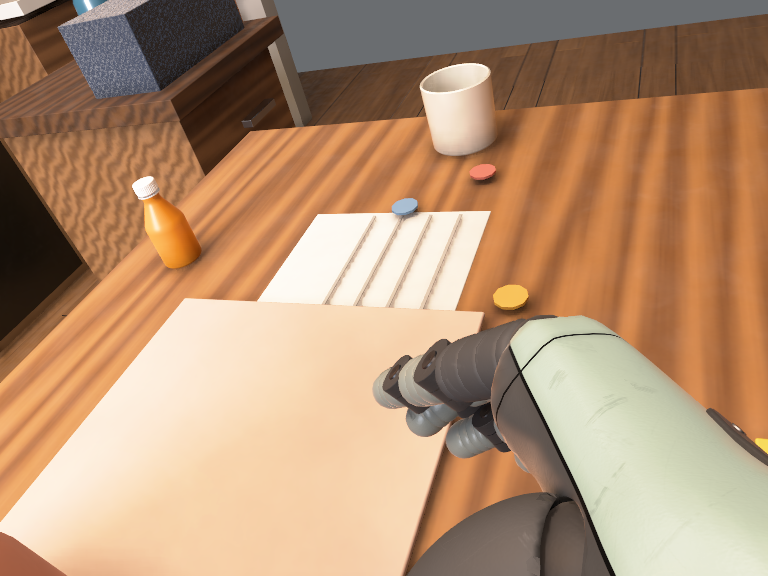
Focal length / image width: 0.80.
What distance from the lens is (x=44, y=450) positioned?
0.566m

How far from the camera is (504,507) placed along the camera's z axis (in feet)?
0.325

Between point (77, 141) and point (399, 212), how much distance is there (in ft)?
3.957

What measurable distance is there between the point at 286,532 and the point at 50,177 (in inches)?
63.03

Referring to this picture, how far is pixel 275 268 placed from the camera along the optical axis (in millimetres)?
707

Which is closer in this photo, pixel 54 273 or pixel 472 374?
pixel 472 374

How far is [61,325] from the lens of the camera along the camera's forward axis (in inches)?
28.47

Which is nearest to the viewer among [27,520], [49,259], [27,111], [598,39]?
[27,520]

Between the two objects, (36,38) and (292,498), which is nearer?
(292,498)

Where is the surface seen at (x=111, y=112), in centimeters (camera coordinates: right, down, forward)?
(-62.2, -40.0, 141.9)

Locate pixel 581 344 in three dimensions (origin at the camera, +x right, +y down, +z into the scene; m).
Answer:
(0.039, 0.011, 0.122)

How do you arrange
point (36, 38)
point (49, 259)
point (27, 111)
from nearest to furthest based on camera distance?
point (27, 111) < point (36, 38) < point (49, 259)

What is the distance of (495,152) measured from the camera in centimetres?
79.3

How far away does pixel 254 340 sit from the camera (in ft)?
1.977

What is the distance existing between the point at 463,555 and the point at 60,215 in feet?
6.460

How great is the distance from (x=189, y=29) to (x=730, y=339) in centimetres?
141.1

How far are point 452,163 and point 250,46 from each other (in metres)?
1.016

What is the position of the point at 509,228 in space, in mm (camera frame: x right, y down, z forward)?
(133, -63, 658)

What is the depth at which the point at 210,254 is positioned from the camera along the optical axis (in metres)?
0.767

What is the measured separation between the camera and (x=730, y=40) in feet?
8.501

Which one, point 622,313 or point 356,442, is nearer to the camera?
point 356,442

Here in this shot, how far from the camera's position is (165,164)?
152.8 cm

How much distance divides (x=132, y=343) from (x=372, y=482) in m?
0.347
